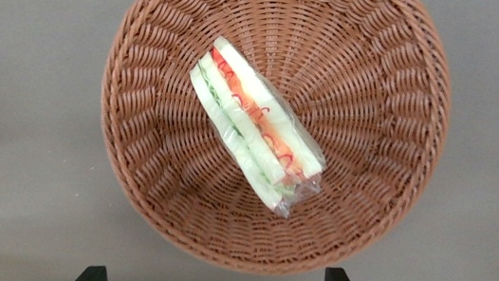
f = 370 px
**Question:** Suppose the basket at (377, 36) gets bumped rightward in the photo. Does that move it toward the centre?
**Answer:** no

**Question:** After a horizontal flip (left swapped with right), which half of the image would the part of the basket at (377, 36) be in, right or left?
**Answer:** left

